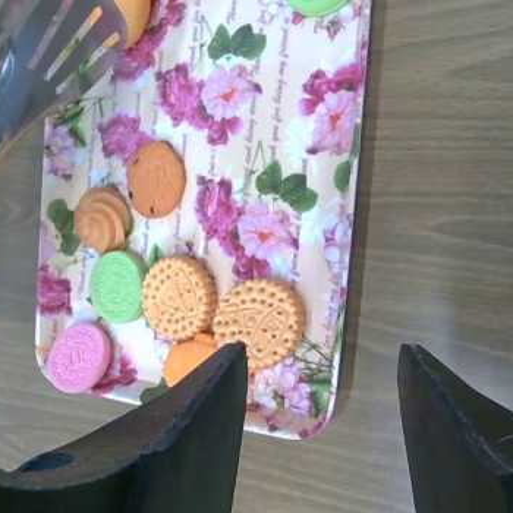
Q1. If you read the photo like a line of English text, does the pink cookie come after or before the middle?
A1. before

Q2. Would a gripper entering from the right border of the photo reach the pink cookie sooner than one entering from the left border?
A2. no

